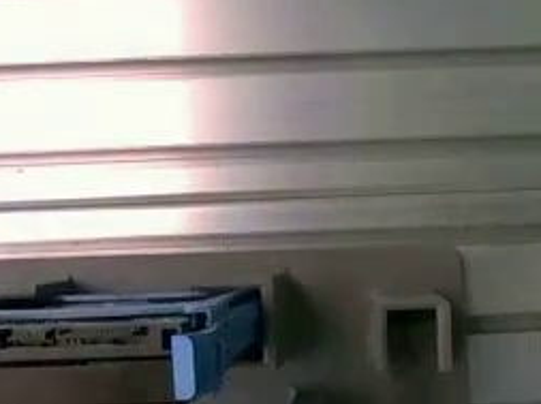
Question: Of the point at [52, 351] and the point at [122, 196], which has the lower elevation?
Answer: The point at [122, 196]

